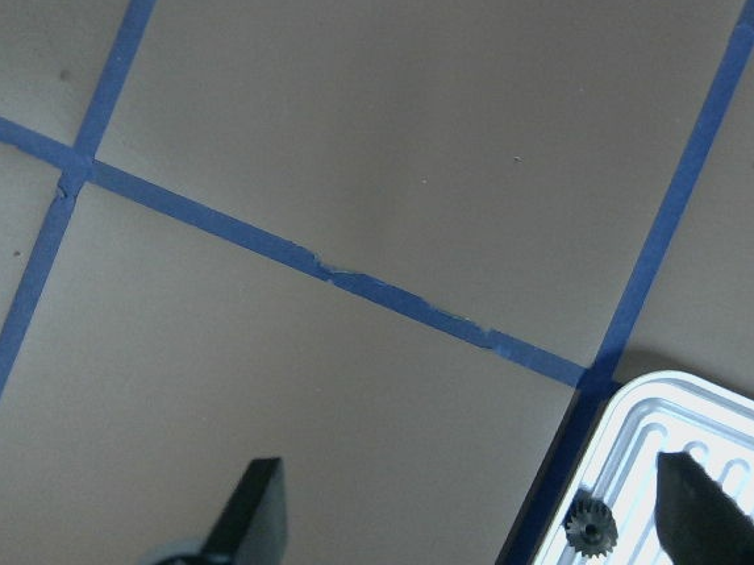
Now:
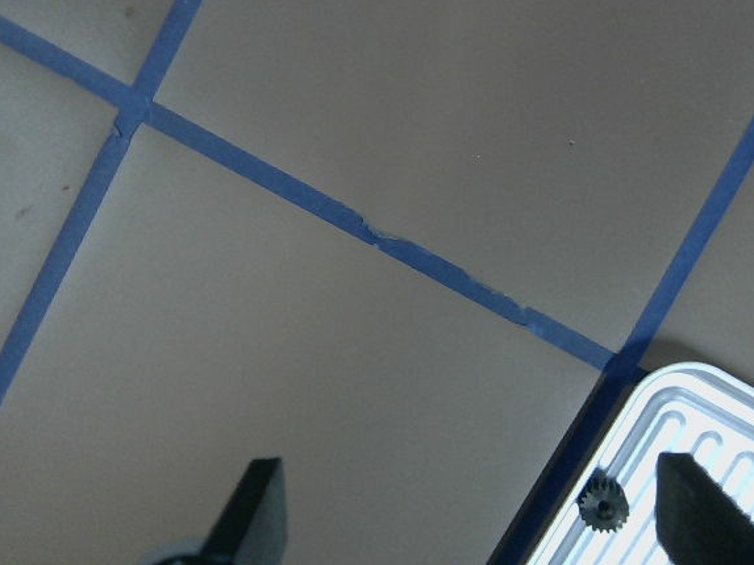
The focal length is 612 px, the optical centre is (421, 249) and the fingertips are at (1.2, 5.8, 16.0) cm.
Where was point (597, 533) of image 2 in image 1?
[587, 558]
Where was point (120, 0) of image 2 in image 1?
[53, 64]
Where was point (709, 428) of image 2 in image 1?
[694, 438]
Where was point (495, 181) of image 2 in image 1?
[443, 205]
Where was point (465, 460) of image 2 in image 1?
[445, 491]
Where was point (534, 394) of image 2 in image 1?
[508, 417]
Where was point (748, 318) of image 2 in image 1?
[720, 320]
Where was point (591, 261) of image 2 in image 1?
[551, 276]
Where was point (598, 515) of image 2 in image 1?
[585, 540]
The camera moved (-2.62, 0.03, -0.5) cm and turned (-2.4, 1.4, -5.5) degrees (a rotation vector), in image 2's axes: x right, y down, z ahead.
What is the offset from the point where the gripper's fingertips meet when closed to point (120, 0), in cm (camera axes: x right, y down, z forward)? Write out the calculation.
In image 1: (53, 64)
Lens distortion: small
Without the rotation = (53, 64) rotated by (2.4, -1.4, 5.5) degrees = (48, -4)
Disparity in x = 48 - 120 = -72 px
Pixels from centre = 48 - 421 = -373 px
Depth = (focal length * move right - pixels from centre * move ahead) / disparity = (612 * (-2.62) - (-373) * (-0.5)) / (-72) = (-1603.44 - 186.5) / (-72) = -1789.94 / (-72) = 24.9 cm
Right of the camera = (x - centre x) * depth / focal length = (120 - 421) * 24.9 / 612 = -12.2 cm
Down from the camera = (y - centre y) * depth / focal length = (0 - 249) * 24.9 / 612 = -10.1 cm
From the fingertips = (right, down, depth) - fingertips = (-12.2, -10.1, 24.9) - (1.2, 5.8, 16.0) = (-13.4, -15.9, 8.9) cm
Between the fingers? no
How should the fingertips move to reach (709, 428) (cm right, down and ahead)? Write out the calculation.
In image 1: (694, 438)
Lens distortion: small
Without the rotation = (694, 438) rotated by (2.4, -1.4, 5.5) degrees = (655, 432)
Disparity in x = 655 - 709 = -54 px
Pixels from centre = 655 - 421 = 234 px
Depth = (focal length * move right - pixels from centre * move ahead) / disparity = (612 * (-2.62) - 234 * (-0.5)) / (-54) = (-1603.44 - (-117)) / (-54) = -1486.44 / (-54) = 27.5 cm
Right of the camera = (x - centre x) * depth / focal length = (709 - 421) * 27.5 / 612 = 12.9 cm
Down from the camera = (y - centre y) * depth / focal length = (428 - 249) * 27.5 / 612 = 8.0 cm
From the fingertips = (right, down, depth) - fingertips = (12.9, 8.0, 27.5) - (1.2, 5.8, 16.0) = (11.7, 2.2, 11.5) cm
Between the fingers? no
